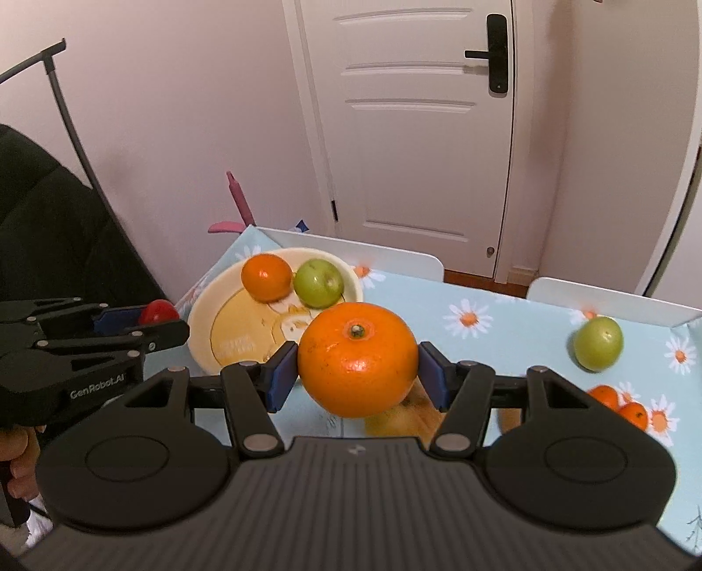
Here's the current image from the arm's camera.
Operator: distance camera the spot at <99, 418>
Round it.
Robot: 2 inches
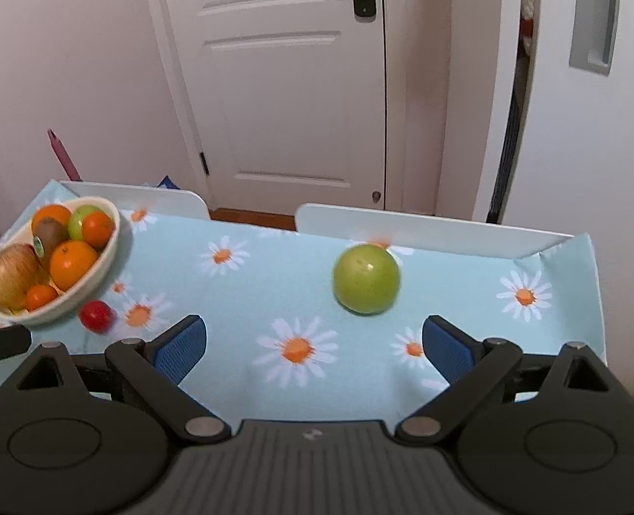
Operator: distance camera the spot at <498, 286>
Round it.
Robot: 12 inches
